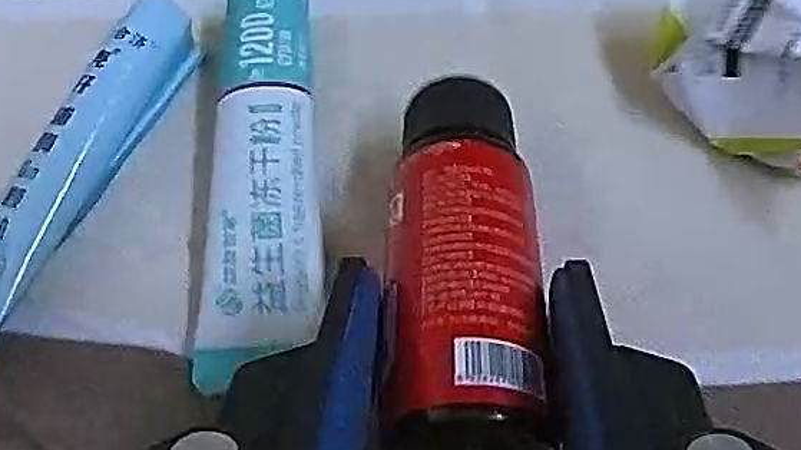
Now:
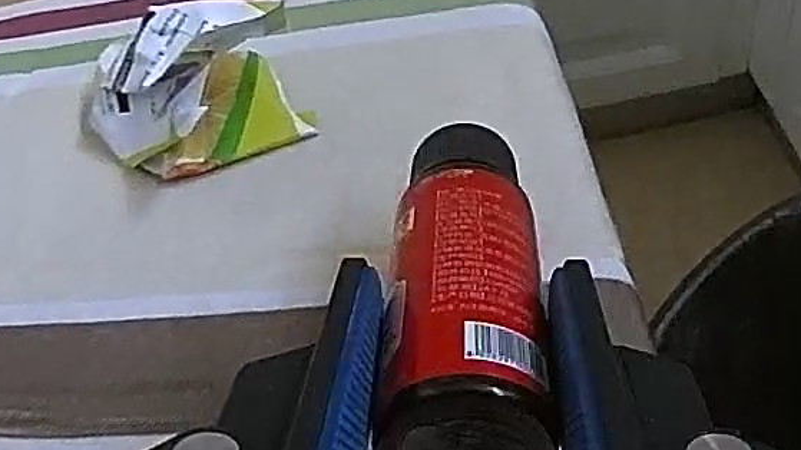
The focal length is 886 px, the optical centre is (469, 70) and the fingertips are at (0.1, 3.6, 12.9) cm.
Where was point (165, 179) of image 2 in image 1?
[789, 175]
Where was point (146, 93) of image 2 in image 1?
[786, 60]
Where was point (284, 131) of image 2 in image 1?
out of view
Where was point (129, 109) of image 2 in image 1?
[739, 74]
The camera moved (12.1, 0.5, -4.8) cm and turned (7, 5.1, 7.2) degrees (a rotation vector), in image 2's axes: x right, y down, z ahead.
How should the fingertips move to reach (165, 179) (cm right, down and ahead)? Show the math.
In image 1: (789, 175)
Lens distortion: large, but it mostly cancels out here
With the camera's turn undone = (789, 175) rotated by (-7, -5.1, -7.2) degrees = (725, 246)
Shift in x = 725 - 165 = 560 px
Pixels from centre = 725 - 469 = 256 px
Depth = (focal length · move right - pixels from centre · move ahead) / shift = (886 · 12.1 - 256 · (-4.8)) / 560 = (10720.6 - (-1228.8)) / 560 = 11949.4 / 560 = 21.3 cm
Right of the camera ≈ -7.6 cm
Down from the camera ≈ 2.8 cm
Offset = (right, down, depth) - fingertips = (-7.6, 2.8, 21.3) - (0.1, 3.6, 12.9) = (-7.7, -0.8, 8.4) cm
Is that point where the fingertips would close? no
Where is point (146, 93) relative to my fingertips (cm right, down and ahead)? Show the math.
In image 1: (786, 60)
Lens distortion: small
With the camera's turn undone = (786, 60) rotated by (-7, -5.1, -7.2) degrees = (704, 133)
Shift in x = 704 - 146 = 558 px
Pixels from centre = 704 - 469 = 235 px
Depth = (focal length · move right - pixels from centre · move ahead) / shift = (886 · 12.1 - 235 · (-4.8)) / 558 = (10720.6 - (-1128)) / 558 = 11848.6 / 558 = 21.2 cm
Right of the camera ≈ -8.1 cm
Down from the camera ≈ 0.6 cm
Offset = (right, down, depth) - fingertips = (-8.1, 0.6, 21.2) - (0.1, 3.6, 12.9) = (-8.2, -3.0, 8.3) cm
Is that point where the fingertips would close? no
